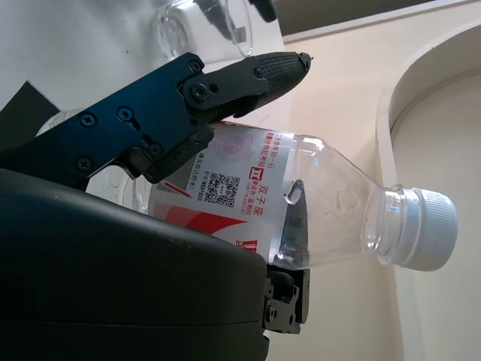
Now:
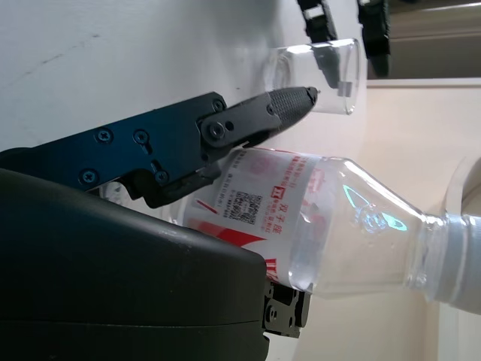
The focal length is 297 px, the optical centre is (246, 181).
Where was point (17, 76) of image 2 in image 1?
out of view
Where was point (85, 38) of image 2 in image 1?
out of view
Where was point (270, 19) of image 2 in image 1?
out of view
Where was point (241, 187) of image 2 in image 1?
moved
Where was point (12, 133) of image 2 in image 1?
out of view
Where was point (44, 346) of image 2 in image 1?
on the gripper
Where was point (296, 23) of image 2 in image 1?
out of view
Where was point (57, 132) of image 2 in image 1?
out of view
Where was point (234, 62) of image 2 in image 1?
[116, 24]
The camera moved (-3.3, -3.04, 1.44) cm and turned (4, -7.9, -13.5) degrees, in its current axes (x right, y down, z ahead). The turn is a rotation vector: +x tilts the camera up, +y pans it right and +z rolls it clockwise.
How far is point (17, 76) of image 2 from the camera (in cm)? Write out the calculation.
In image 1: out of view, so can't triangulate
Estimated depth ≈ 12.1 cm
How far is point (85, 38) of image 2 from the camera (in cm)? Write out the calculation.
In image 1: out of view, so can't triangulate
Estimated depth ≈ 14.2 cm
